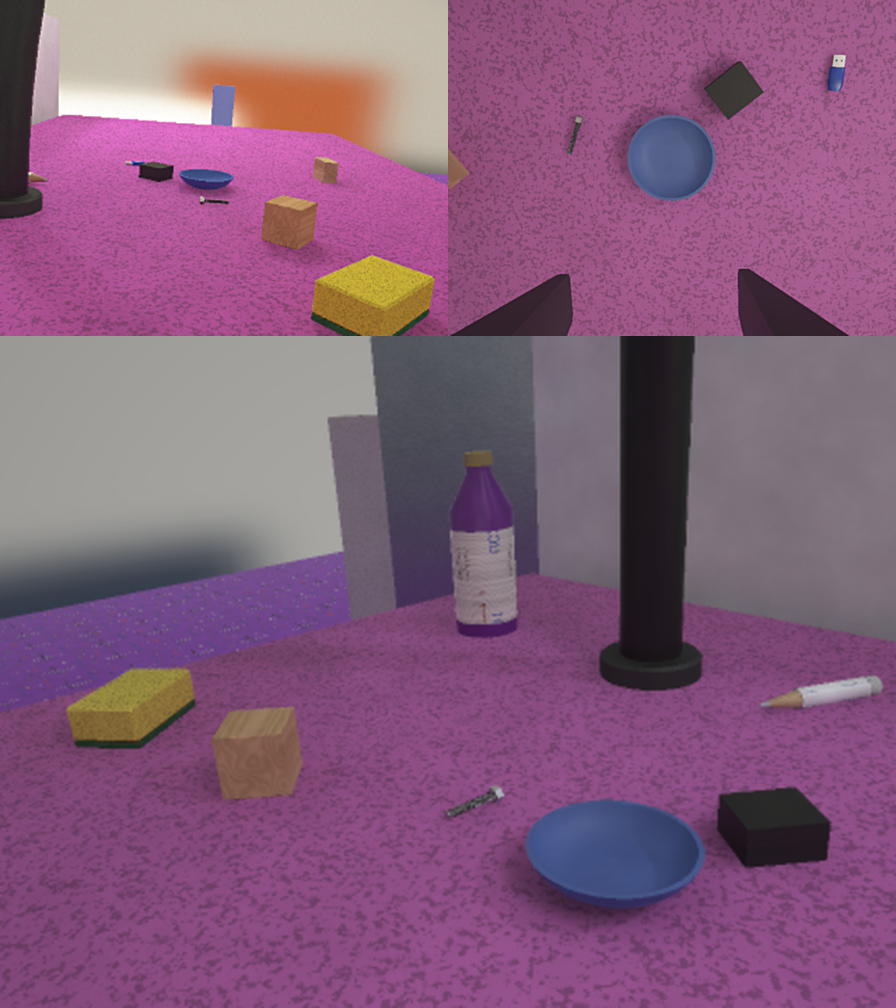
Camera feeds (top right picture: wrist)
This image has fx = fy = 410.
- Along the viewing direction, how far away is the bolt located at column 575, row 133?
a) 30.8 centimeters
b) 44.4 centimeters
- b)
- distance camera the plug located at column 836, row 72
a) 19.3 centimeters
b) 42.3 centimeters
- b)
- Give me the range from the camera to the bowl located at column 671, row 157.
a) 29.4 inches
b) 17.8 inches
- b)
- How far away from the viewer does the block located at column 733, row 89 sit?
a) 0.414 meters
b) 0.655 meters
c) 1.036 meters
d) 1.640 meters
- a)
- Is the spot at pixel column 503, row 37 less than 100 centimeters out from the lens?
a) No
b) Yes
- b)
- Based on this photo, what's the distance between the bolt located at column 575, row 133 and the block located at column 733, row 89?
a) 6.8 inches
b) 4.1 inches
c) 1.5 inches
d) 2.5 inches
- a)
